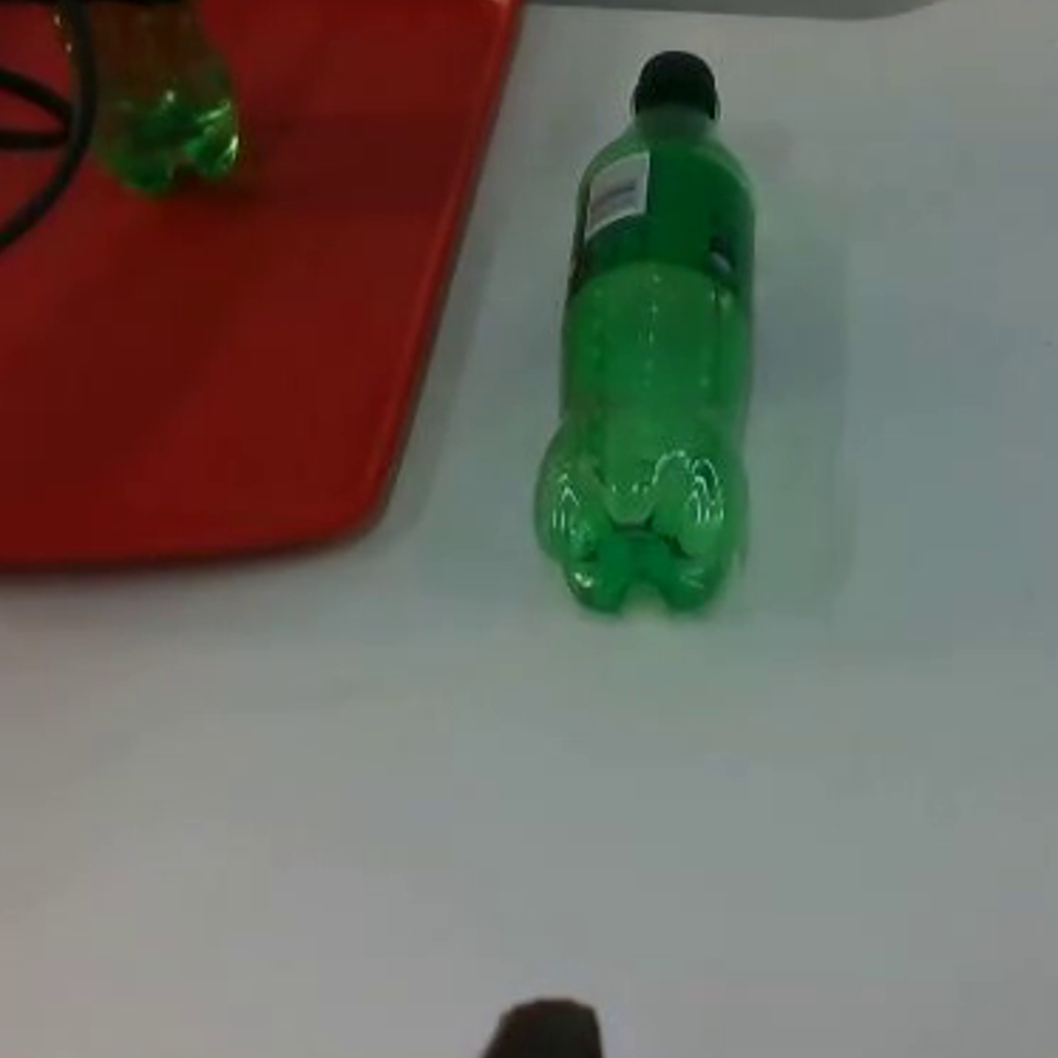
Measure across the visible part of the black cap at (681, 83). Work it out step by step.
True size: about 2.7 cm
Endpoints: (640, 80), (717, 86)
Size in pixels = sqrt((717 - 640)^2 + (86 - 80)^2) = 77 px
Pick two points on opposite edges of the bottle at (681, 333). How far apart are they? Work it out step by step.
True size: about 5.7 cm
Endpoints: (567, 331), (751, 335)
Size in pixels = sqrt((751 - 567)^2 + (335 - 331)^2) = 184 px
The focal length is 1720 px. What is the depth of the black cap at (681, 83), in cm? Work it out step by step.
Depth = focal length * true size / size in pixels = 1720 * 2.7 / 77 = 60.3 cm
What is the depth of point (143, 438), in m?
0.568
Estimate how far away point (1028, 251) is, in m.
0.610
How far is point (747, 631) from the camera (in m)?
0.505
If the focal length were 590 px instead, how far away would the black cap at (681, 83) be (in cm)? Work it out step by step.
Depth = focal length * true size / size in pixels = 590 * 2.7 / 77 = 20.7 cm
